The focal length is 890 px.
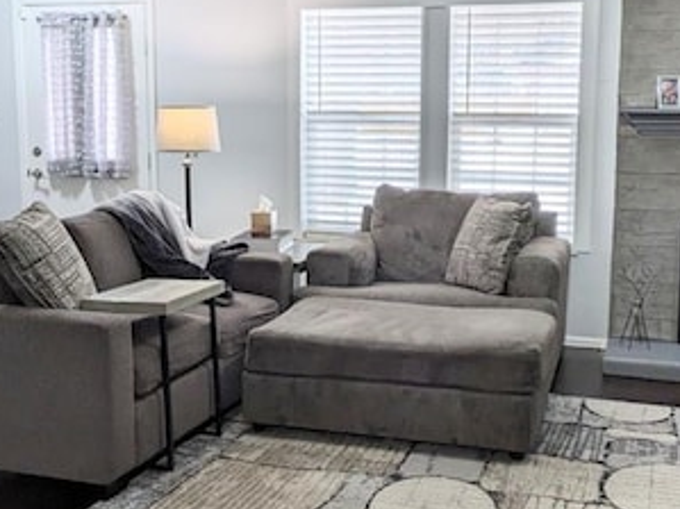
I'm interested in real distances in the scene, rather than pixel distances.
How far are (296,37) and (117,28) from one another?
1.25m

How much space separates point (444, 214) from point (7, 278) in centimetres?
242

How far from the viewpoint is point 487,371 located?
136 inches

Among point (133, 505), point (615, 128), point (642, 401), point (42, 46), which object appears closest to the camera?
point (133, 505)

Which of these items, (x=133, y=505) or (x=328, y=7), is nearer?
(x=133, y=505)

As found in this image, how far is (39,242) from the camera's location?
3.32 metres

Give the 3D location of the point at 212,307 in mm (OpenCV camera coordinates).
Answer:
(-519, 218, 3703)

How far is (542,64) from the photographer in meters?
5.11

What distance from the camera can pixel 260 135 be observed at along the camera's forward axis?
19.0 ft

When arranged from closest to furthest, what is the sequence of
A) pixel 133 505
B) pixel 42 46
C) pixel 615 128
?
pixel 133 505, pixel 615 128, pixel 42 46

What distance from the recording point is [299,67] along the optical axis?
5619 millimetres

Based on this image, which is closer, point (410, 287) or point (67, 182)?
point (410, 287)

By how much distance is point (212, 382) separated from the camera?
3805 mm

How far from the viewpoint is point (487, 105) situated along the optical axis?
5.26 m

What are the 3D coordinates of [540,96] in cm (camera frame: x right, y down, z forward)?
(117, -92, 515)

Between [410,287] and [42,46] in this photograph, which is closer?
[410,287]

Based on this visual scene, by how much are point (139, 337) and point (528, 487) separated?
1.55m

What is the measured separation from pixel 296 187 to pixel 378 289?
143 centimetres

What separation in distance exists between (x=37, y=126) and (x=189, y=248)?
2528 millimetres

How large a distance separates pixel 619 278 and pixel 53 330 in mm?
3315

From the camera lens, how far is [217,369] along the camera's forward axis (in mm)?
3818

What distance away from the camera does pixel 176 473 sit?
341cm

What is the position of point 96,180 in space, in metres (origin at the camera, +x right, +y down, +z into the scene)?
(-1.66, -0.51, 6.19)
